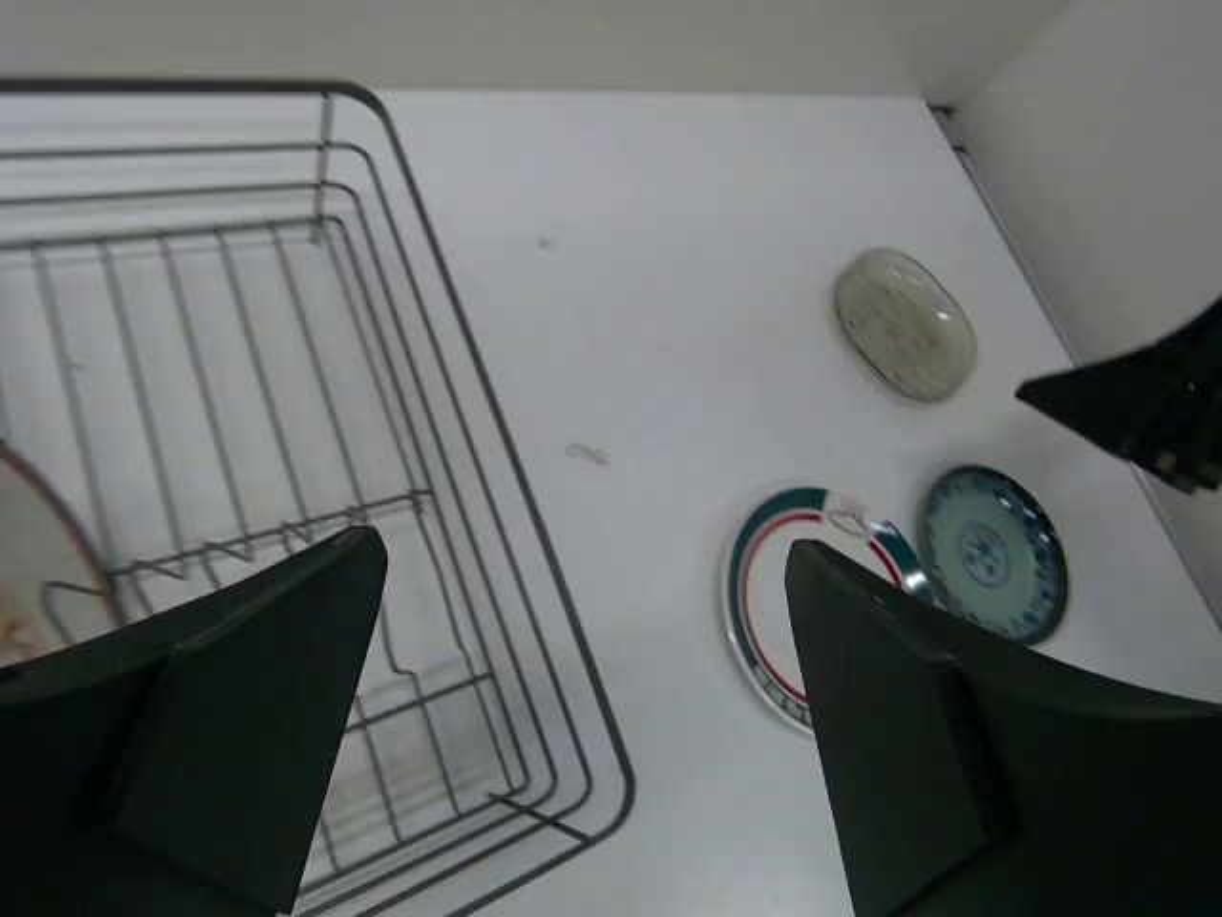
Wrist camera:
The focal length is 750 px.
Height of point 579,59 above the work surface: 0.032 m
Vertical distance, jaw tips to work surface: 0.300 m
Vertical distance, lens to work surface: 0.436 m
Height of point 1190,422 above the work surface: 0.220 m
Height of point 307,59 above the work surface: 0.024 m
